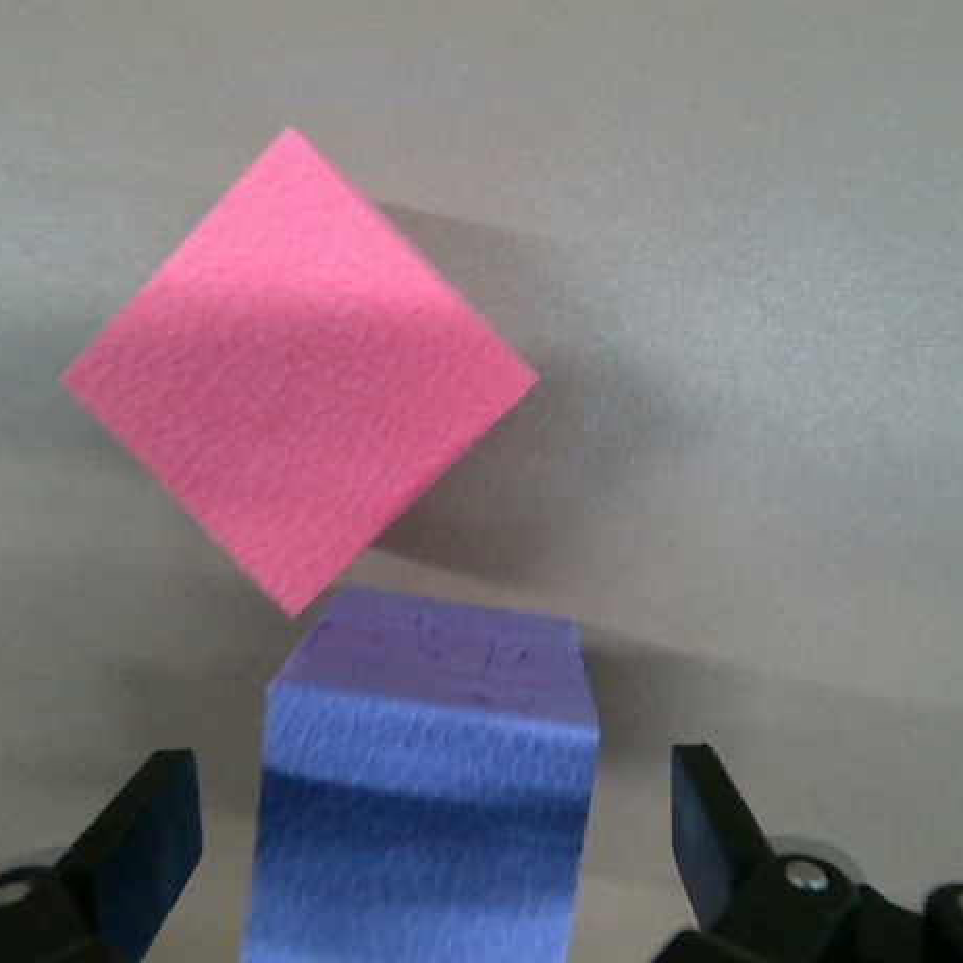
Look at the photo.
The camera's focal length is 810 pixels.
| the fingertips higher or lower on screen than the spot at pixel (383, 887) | Higher. |
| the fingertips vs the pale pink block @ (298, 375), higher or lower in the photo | Lower. |
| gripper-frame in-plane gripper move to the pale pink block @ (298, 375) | Left by 2.2 cm / up by 7.8 cm. |
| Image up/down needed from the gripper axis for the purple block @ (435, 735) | Up. |
